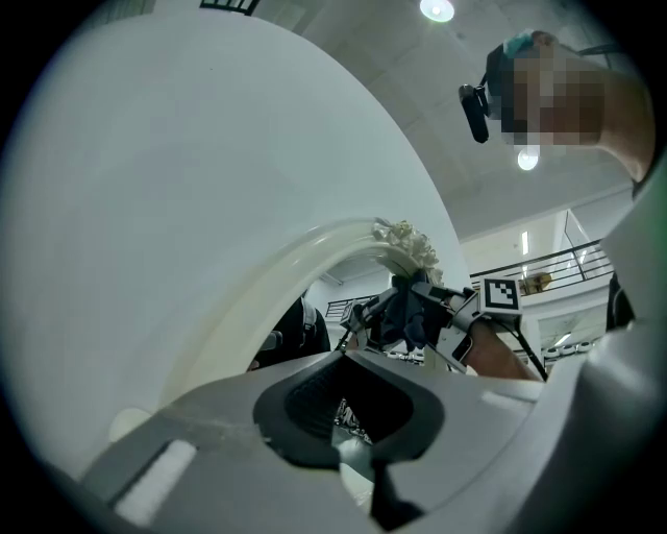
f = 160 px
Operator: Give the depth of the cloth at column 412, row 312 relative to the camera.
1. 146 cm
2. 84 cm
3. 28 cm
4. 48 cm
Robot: 3.
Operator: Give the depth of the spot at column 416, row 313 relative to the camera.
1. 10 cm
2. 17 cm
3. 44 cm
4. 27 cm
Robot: 4.
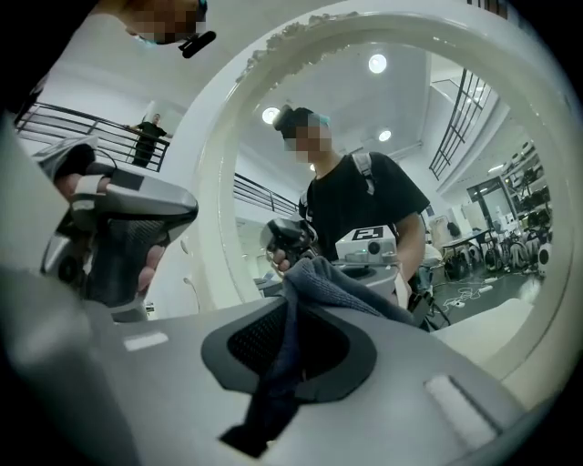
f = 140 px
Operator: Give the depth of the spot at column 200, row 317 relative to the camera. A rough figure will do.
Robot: 6 cm.
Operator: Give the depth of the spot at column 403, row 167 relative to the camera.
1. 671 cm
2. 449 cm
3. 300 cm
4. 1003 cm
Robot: 2.
